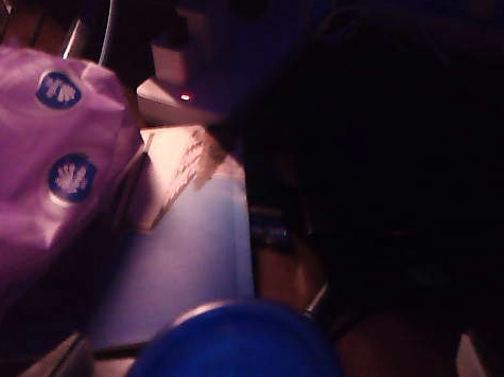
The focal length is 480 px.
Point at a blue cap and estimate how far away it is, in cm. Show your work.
Location: (231, 365)
Opposite edges: (141, 353), (334, 353)
Size in the image = 334 - 141 = 193 px
True size ≈ 3.6 cm
Distance from the camera = focal length * true size / size in the image = 480 * 3.6 / 193 = 9.0 cm
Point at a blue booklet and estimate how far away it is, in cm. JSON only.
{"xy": [183, 254], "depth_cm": 26.9}
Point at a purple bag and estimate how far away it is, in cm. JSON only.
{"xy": [39, 186], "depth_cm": 22.9}
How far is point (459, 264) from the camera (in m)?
0.289
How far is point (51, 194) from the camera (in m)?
0.230
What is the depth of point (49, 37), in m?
0.449
